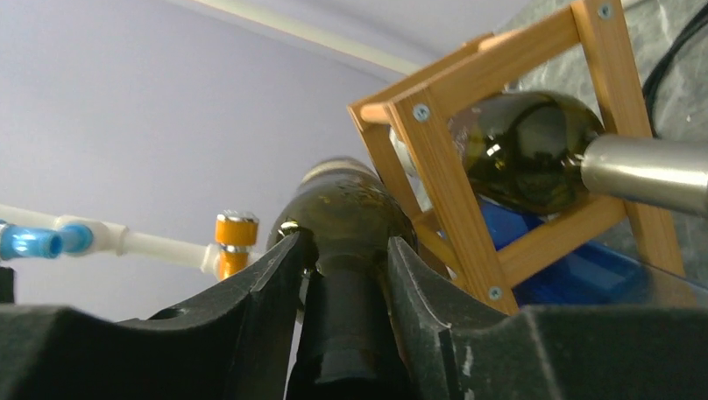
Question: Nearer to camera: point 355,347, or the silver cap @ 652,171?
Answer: point 355,347

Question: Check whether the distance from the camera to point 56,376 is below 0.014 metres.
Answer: no

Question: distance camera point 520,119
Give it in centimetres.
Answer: 20.6 centimetres

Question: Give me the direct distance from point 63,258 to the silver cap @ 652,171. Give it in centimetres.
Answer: 70.4 centimetres

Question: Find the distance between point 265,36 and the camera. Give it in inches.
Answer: 29.6 inches

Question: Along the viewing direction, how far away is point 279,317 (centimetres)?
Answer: 10.4 centimetres

